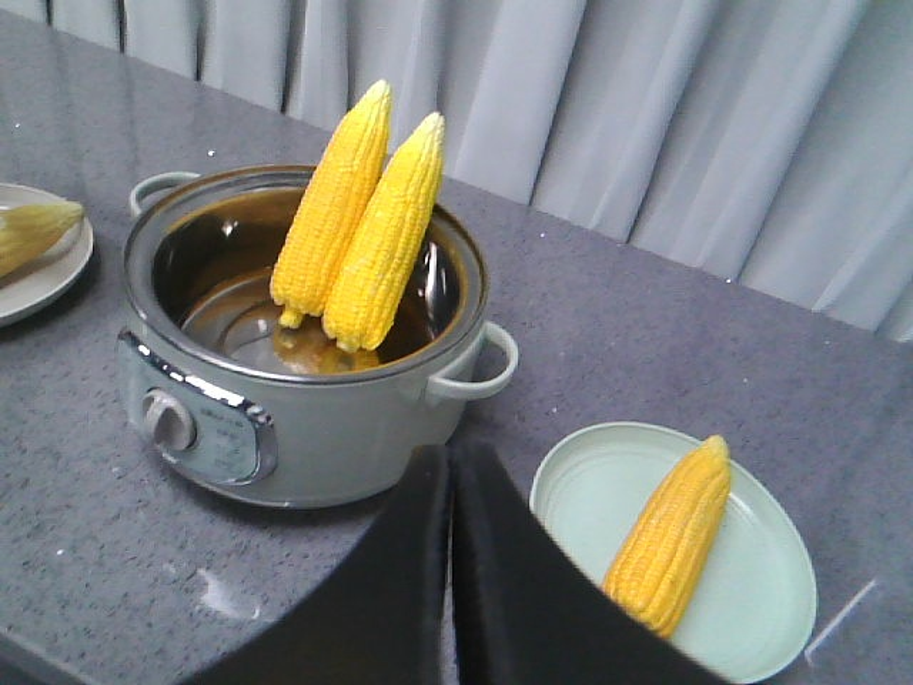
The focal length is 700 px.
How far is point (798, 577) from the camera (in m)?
0.480
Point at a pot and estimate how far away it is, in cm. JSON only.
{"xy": [271, 417], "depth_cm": 39.7}
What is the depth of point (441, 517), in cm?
9.1
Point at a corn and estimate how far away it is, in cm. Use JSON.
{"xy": [658, 567], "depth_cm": 43.5}
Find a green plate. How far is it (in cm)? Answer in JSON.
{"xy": [746, 624], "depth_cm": 46.3}
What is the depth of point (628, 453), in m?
0.553
